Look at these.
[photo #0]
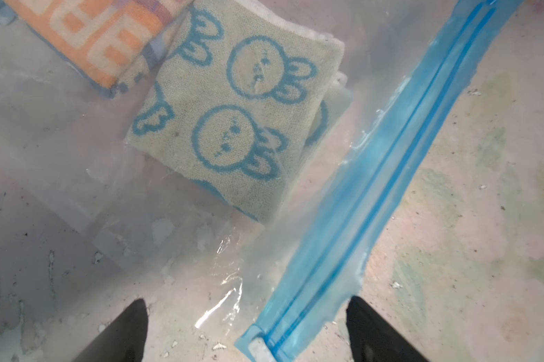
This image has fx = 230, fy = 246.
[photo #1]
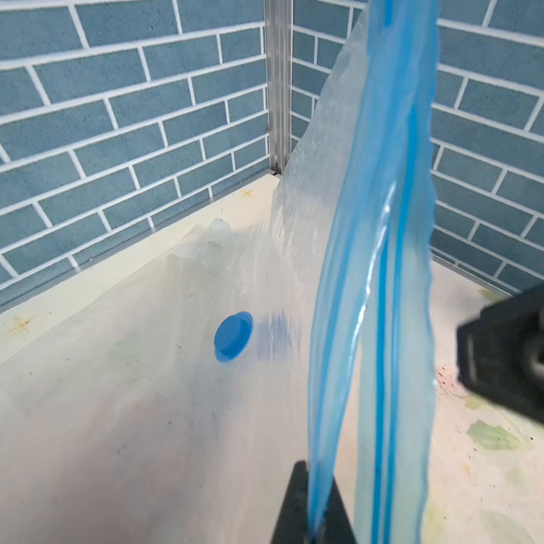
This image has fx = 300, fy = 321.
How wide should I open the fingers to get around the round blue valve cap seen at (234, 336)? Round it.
4 cm
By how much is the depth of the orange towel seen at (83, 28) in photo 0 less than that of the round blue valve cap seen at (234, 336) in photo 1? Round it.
19 cm
